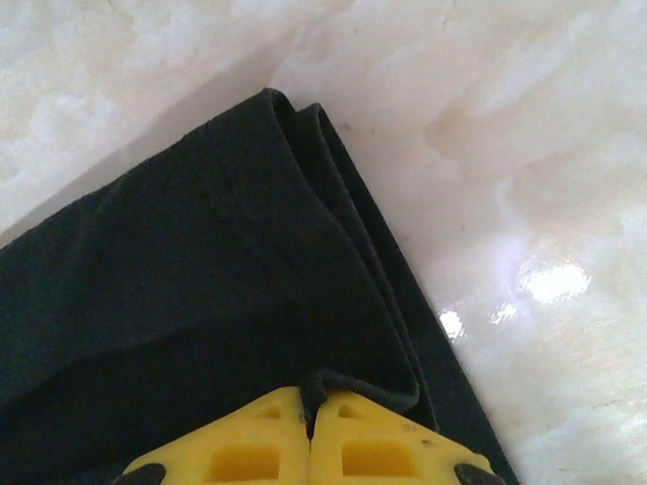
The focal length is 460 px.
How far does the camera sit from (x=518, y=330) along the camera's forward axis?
0.415 ft

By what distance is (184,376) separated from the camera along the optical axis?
13.9 centimetres

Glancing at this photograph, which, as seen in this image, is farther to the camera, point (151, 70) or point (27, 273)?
point (27, 273)

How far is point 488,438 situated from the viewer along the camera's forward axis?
13.4cm

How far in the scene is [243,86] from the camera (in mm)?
115

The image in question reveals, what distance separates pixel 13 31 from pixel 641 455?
0.690ft

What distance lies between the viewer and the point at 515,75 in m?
0.107

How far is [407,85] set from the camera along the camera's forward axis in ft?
0.362

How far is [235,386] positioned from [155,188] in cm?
6.3

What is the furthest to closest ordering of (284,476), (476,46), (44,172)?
1. (44,172)
2. (476,46)
3. (284,476)

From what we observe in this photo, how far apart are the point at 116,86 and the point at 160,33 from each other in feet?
0.061

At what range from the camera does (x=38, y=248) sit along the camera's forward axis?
135mm

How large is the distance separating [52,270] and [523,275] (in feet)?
0.449

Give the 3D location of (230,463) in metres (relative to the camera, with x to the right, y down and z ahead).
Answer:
(-0.015, 0.035, 0.071)

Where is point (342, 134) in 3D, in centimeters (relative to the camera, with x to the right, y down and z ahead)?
(0.5, -2.7, 11.5)

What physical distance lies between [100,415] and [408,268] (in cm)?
11.2

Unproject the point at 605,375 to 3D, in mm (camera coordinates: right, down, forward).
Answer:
(78, 37, 128)

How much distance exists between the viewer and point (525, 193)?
0.378 feet

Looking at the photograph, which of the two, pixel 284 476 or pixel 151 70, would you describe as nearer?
pixel 284 476

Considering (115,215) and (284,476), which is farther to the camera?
(115,215)

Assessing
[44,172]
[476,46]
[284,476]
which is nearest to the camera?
[284,476]

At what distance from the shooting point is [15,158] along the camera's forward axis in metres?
0.127

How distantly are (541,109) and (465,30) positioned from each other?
1.02 inches
